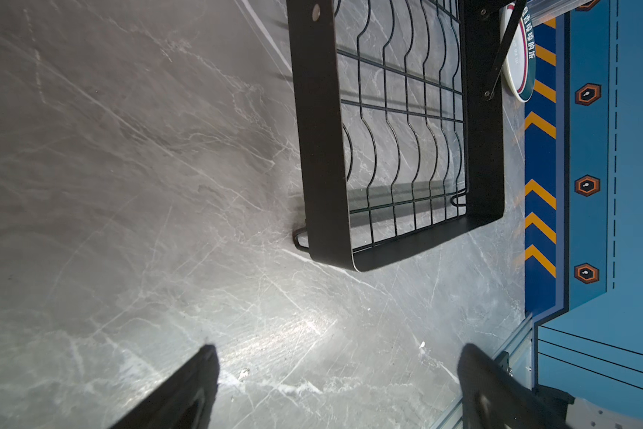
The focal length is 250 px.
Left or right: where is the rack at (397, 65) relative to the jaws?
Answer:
Right, no doubt.
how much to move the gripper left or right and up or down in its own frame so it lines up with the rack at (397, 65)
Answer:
Move 66 mm right and 106 mm up.
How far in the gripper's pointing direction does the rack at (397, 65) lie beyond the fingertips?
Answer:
Something like 273 mm.
